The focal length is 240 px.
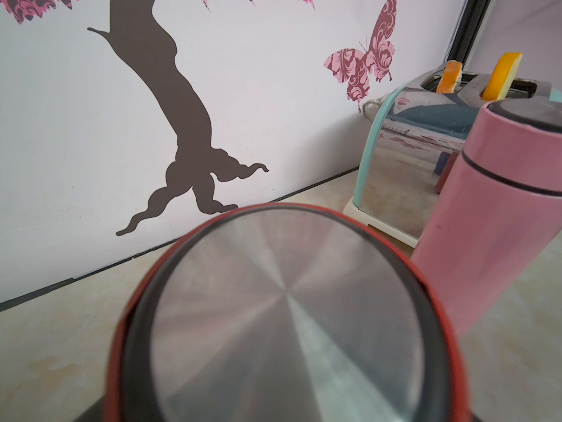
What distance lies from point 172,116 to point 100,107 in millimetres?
77

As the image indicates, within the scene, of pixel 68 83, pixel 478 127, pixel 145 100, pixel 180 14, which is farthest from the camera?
pixel 145 100

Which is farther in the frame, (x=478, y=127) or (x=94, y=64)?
(x=94, y=64)

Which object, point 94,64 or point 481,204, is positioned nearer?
point 481,204

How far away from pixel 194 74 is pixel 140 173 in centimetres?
14.3

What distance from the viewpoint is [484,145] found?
14.1 cm

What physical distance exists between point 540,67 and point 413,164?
0.415 meters

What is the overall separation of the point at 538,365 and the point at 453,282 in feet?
0.560

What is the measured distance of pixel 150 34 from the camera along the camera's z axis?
247 mm

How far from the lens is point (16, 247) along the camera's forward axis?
0.278 meters

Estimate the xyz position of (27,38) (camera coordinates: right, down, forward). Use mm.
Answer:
(-232, -147, 203)

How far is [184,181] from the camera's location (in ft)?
1.159

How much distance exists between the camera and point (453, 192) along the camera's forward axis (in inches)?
6.59

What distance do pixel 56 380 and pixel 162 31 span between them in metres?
0.346

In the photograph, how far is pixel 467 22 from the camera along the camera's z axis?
519mm

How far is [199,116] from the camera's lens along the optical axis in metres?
0.319

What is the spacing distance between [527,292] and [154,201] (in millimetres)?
514

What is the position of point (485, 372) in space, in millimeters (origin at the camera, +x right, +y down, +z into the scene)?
(201, 149, 244)

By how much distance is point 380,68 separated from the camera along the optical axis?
1.488 feet

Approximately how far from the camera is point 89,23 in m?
0.218

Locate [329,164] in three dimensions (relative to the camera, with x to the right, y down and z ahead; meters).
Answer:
(0.105, -0.095, 0.511)

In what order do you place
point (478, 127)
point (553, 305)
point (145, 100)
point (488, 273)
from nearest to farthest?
point (478, 127) < point (488, 273) < point (145, 100) < point (553, 305)

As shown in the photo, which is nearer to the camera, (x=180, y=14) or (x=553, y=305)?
(x=180, y=14)
